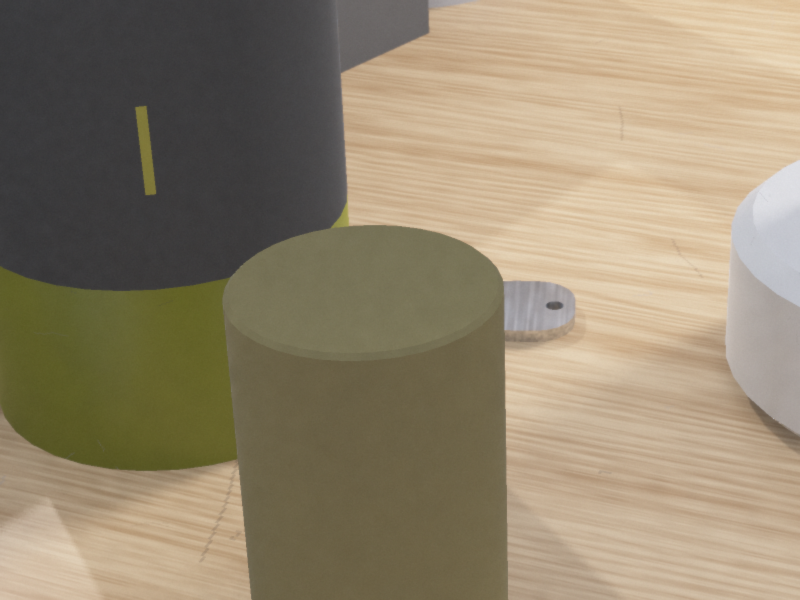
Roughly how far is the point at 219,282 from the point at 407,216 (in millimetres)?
119

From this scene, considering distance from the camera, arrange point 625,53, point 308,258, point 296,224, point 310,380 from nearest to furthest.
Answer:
point 310,380 < point 308,258 < point 296,224 < point 625,53

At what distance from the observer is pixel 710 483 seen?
34.7 centimetres

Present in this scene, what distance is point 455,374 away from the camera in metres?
0.232

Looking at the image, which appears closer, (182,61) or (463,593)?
(463,593)

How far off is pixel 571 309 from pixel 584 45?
0.557ft

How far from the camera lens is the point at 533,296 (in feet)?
1.340

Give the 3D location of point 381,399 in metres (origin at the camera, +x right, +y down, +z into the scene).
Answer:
(-0.002, 0.012, 0.229)

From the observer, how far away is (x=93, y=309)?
1.122 ft

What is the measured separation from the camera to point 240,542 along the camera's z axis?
33.6 centimetres

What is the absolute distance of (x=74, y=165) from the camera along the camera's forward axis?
32.8 centimetres

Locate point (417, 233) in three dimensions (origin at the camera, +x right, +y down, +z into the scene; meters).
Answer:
(0.002, -0.009, 0.255)

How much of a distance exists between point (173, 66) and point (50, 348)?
0.213 feet

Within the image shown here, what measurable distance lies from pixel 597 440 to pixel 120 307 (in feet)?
0.318

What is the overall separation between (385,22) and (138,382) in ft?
0.747

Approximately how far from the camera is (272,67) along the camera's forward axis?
33.0 cm

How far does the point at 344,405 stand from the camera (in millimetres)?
229

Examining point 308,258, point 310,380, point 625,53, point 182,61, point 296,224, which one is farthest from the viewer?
point 625,53

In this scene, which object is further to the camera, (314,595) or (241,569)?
(241,569)

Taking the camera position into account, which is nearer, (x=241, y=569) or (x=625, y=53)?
(x=241, y=569)

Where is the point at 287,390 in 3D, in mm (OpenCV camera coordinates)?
(-14, 11, 231)

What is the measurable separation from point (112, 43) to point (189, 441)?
0.082m

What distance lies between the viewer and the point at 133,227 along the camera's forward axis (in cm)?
33.3
